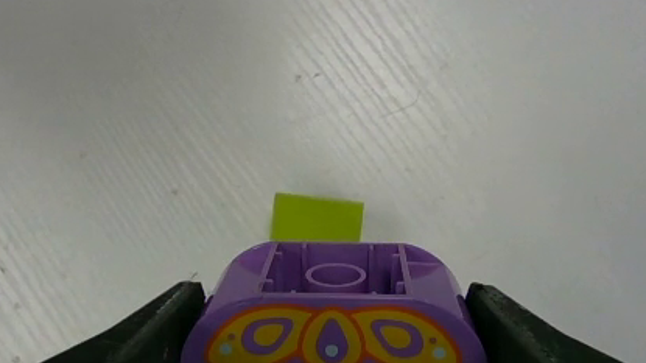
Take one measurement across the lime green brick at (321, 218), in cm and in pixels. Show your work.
Real size ≈ 3.1 cm
Endpoints: (273, 216), (362, 221)
Size in the image = √((362 - 273)² + (221 - 216)²) = 89 px
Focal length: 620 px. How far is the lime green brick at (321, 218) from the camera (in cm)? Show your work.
Distance = focal length · real size / size in the image = 620 · 3.1 / 89 = 21.6 cm
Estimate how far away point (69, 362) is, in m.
0.095
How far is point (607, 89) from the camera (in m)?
0.256
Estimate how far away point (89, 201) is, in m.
0.241
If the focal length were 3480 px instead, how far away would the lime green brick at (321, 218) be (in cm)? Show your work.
Distance = focal length · real size / size in the image = 3480 · 3.1 / 89 = 121.2 cm
